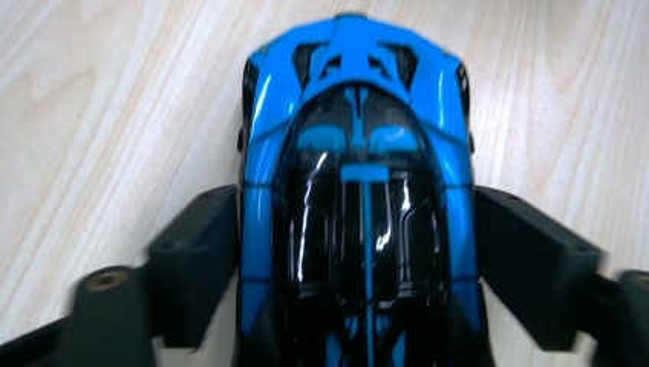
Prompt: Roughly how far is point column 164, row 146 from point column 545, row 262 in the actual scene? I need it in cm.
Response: Estimated: 11.7cm.

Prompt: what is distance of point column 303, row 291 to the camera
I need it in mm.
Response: Looks like 73mm.

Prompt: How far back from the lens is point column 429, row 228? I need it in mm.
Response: Depth: 78mm.

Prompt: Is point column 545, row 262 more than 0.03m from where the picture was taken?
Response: Yes

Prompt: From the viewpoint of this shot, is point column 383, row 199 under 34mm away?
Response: No

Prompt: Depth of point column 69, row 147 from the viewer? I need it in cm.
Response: About 11.7cm.

